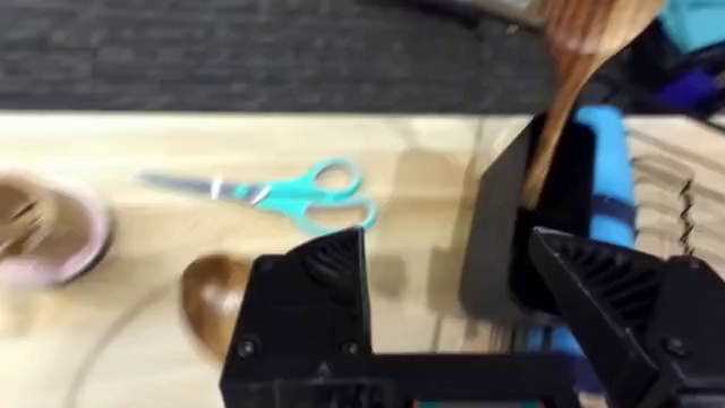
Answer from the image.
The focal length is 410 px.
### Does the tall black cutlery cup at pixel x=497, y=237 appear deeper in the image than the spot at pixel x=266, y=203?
no

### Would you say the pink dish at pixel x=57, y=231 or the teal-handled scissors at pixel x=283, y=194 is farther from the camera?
the teal-handled scissors

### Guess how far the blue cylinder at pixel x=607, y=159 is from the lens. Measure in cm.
about 36.2 cm

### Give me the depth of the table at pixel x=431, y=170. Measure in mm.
about 421 mm

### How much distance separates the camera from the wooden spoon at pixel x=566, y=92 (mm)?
about 279 mm

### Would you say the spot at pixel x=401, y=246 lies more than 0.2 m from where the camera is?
yes

